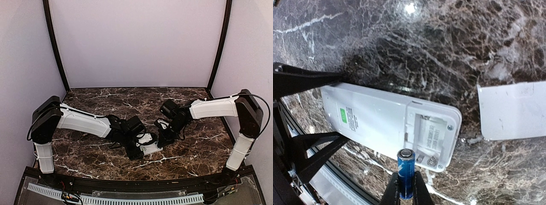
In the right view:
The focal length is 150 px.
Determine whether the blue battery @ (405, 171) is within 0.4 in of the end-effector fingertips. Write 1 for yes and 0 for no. 0
